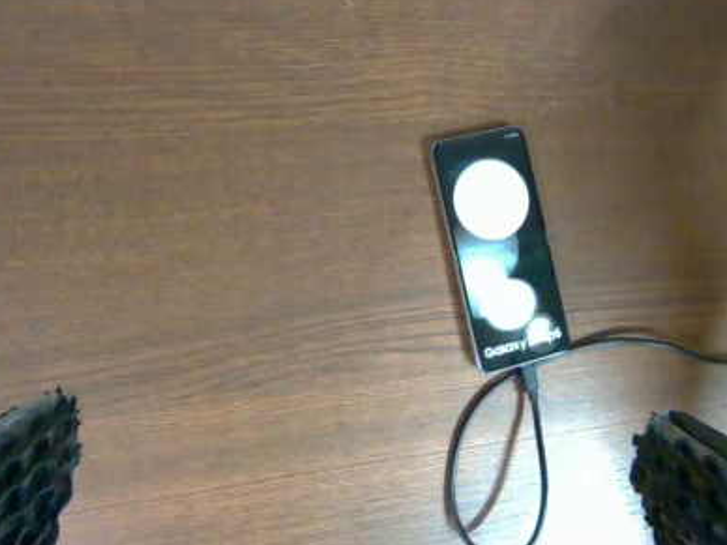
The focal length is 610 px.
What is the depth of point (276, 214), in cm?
40.7
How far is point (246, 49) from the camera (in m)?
0.407
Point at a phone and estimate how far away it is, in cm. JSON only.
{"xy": [478, 160], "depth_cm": 42.8}
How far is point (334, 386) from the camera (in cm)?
40.9
